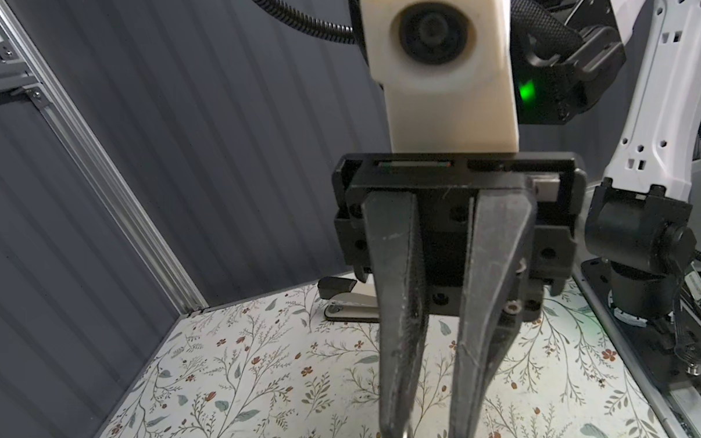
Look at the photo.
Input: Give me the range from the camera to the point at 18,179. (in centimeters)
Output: 65 centimeters
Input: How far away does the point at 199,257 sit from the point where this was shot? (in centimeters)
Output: 84 centimeters
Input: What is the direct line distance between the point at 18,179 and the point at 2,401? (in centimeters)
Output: 29 centimeters
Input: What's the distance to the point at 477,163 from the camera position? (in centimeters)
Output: 15 centimeters
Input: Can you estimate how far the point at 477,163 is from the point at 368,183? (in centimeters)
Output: 4 centimeters
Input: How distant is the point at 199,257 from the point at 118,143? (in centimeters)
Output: 24 centimeters
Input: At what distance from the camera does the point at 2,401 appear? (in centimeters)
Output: 55 centimeters
